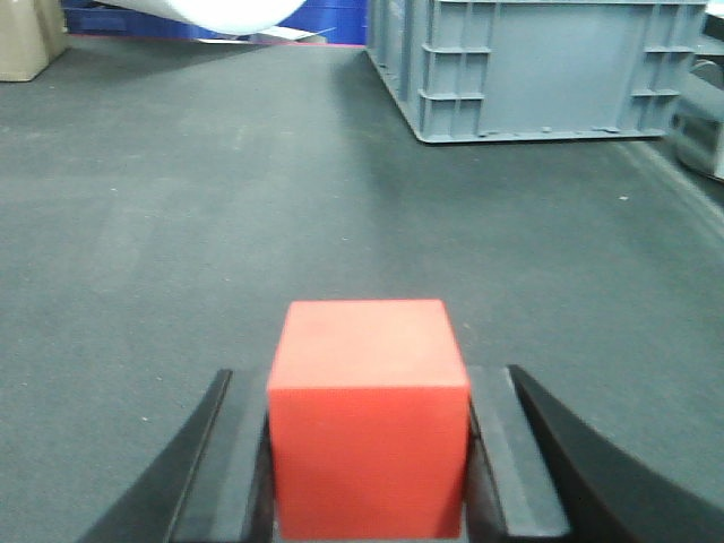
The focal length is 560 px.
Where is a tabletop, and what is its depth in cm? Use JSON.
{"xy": [171, 226], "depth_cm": 64.4}
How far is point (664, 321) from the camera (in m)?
0.525
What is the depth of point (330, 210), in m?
0.689
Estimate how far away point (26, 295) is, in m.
0.529
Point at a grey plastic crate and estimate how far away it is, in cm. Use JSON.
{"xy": [543, 68], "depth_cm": 81.6}
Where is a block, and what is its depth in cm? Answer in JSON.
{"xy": [369, 417], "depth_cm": 9.5}
